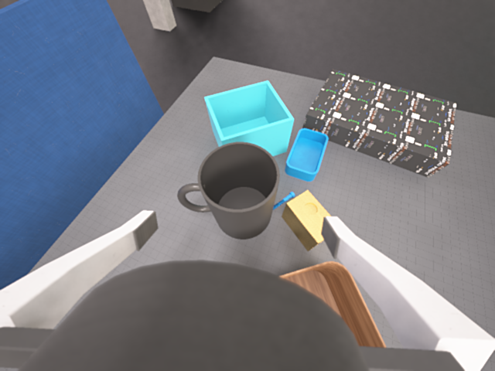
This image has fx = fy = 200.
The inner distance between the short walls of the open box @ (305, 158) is 8.7 centimeters.
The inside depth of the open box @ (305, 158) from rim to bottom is 2.1 centimeters.
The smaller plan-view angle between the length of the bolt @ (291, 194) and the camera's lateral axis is 36°.
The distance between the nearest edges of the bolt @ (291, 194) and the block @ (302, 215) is 1.5 centimeters.
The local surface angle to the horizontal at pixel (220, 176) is 90°.
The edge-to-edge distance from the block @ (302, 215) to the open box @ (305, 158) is 4.6 centimeters.
